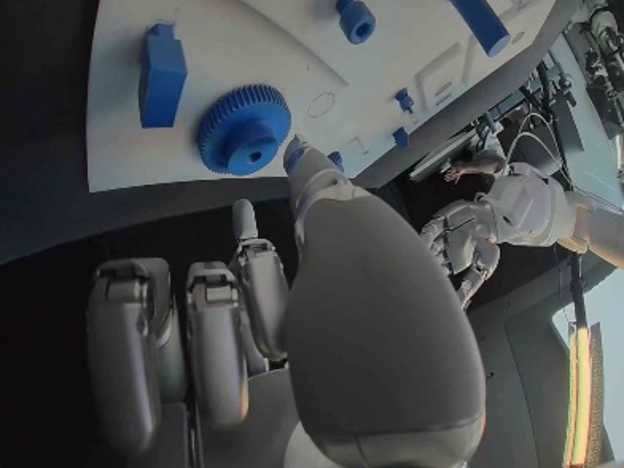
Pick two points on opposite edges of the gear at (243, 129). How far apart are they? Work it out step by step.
True span ≈ 5.7 cm
Edges: (206, 167), (280, 93)
Span in pixels = sqrt((280 - 206)^2 + (167 - 93)^2) = 105 px
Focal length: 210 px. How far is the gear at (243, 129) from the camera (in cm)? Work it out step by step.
Depth = focal length * true span / span in pixels = 210 * 5.7 / 105 = 11.4 cm
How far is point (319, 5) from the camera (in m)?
0.076
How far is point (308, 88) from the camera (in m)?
0.132
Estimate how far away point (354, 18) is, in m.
0.067
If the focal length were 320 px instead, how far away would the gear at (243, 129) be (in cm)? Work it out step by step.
Depth = focal length * true span / span in pixels = 320 * 5.7 / 105 = 17.4 cm
